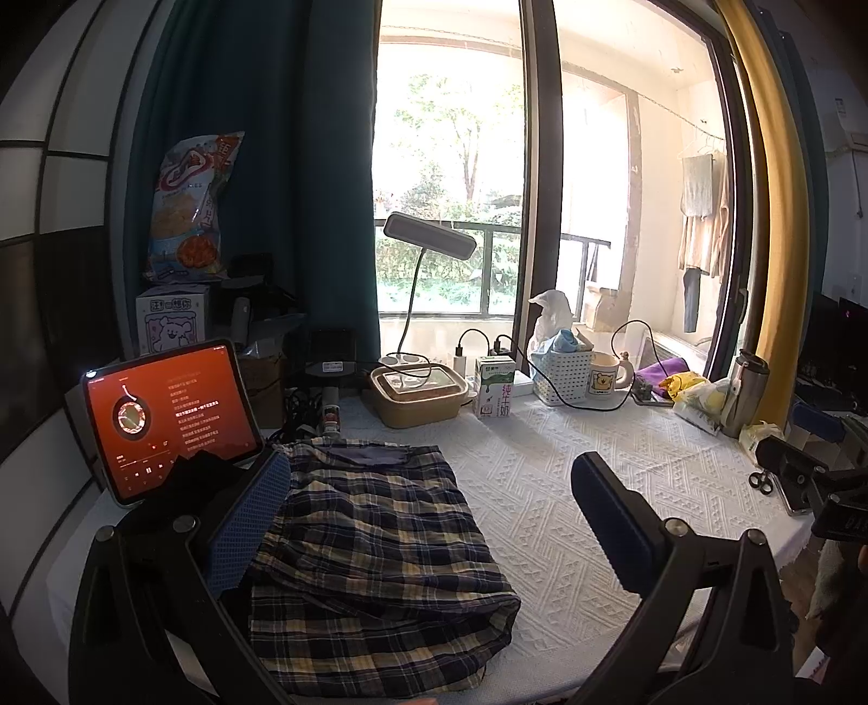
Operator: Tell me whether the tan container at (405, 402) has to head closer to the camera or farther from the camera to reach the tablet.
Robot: closer
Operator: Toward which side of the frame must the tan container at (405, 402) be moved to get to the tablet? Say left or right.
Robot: left
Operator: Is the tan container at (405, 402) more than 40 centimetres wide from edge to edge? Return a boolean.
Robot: false
